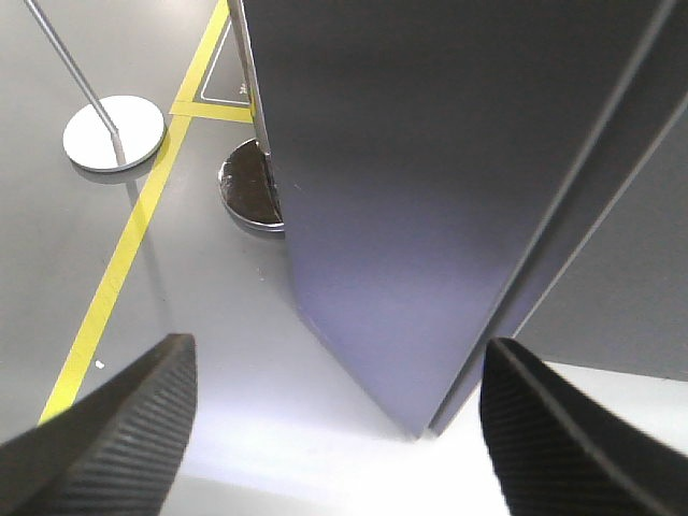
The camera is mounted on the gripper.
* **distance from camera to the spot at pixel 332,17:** 40.5 cm.
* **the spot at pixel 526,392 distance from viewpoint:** 10.8 cm.
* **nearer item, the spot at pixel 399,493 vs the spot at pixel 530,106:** The spot at pixel 530,106.
